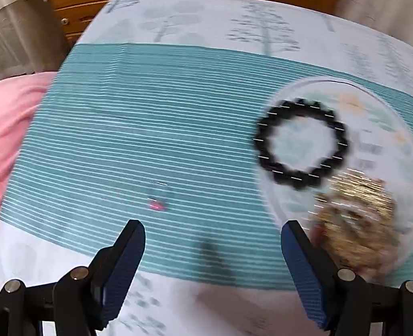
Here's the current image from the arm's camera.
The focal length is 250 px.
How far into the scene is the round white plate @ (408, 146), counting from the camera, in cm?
Roughly 20.6 centimetres
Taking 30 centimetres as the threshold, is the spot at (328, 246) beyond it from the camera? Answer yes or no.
No
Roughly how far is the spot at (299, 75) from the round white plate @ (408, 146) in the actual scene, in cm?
Roughly 14.9 centimetres
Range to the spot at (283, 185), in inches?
Roughly 7.4 inches
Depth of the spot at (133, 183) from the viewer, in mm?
Roughly 189 millimetres
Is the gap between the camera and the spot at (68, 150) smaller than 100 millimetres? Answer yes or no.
No
